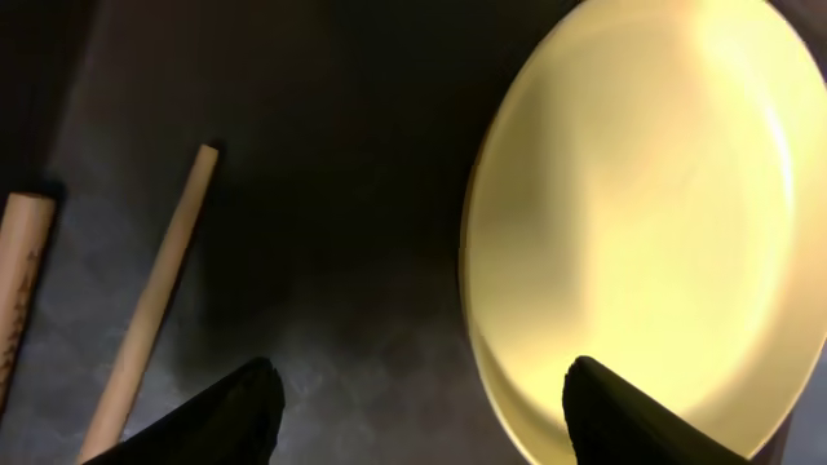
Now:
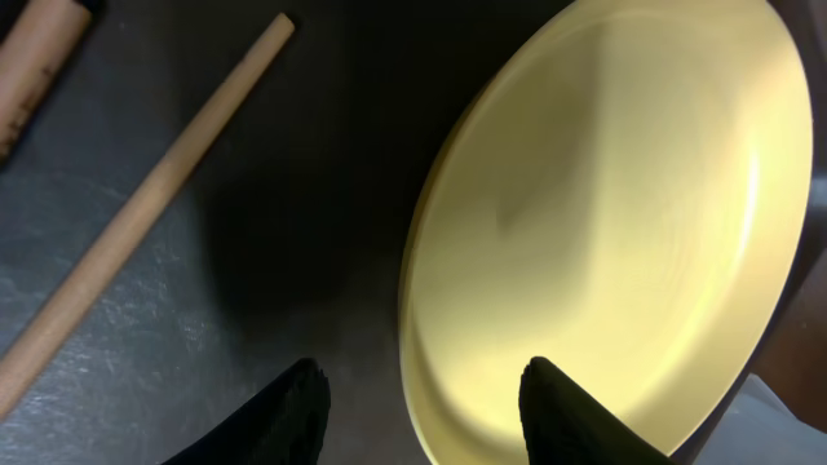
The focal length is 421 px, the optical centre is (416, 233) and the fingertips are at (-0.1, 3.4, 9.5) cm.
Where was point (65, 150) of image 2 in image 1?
[65, 311]
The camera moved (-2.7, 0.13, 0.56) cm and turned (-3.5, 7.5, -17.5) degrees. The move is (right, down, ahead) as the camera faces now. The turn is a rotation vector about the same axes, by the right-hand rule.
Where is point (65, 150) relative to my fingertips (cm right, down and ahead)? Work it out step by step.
In image 1: (65, 311)
Lens distortion: small
Corrected for the turn = (65, 311) rotated by (3.5, -7.5, 17.5) degrees = (-44, 161)
Shift in x = -44 - 65 = -109 px
Pixels from centre = -44 - 416 = -460 px
Depth = (focal length * move right - pixels from centre * move ahead) / shift = (421 * (-2.7) - (-460) * 0.56) / (-109) = (-1136.7 - (-257.6)) / (-109) = -879.1 / (-109) = 8.1 cm
Right of the camera ≈ -6.9 cm
Down from the camera ≈ -1.6 cm
From the fingertips = (right, down, depth) - fingertips = (-6.9, -1.6, 8.1) - (-0.1, 3.4, 9.5) = (-6.8, -5.0, -1.4) cm
If I closed now, would that point be between the fingertips? no
